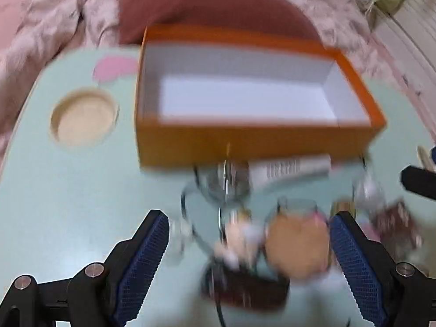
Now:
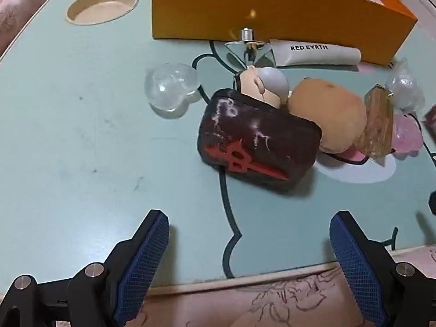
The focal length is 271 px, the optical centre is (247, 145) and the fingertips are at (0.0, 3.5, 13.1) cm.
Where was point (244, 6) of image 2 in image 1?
[222, 143]
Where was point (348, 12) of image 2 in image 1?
[320, 130]
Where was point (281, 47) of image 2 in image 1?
[259, 172]
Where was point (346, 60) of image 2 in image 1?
[317, 172]
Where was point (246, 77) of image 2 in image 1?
[230, 233]
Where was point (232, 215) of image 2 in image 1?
out of view
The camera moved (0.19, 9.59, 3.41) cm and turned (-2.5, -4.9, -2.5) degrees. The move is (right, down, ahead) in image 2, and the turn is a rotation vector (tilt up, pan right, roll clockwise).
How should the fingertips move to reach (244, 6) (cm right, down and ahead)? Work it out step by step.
Same point in image 1: (222, 143)
Lens distortion: too large to triangulate
Depth by eye ≈ 19.0 cm
Right of the camera ≈ -0.2 cm
Down from the camera ≈ -10.7 cm
From the fingertips = (right, down, depth) - fingertips = (-0.2, -10.7, 19.0) - (0.0, 3.5, 13.1) = (-0.2, -14.2, 5.9) cm
Is that point where the fingertips would close? no
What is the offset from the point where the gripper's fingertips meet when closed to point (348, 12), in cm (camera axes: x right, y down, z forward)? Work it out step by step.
Same point in image 1: (320, 130)
Lens distortion: too large to triangulate
Depth by eye ≈ 19.8 cm
Right of the camera ≈ 8.6 cm
Down from the camera ≈ -11.2 cm
From the fingertips = (right, down, depth) - fingertips = (8.6, -11.2, 19.8) - (0.0, 3.5, 13.1) = (8.6, -14.7, 6.7) cm
Is that point where the fingertips would close? no
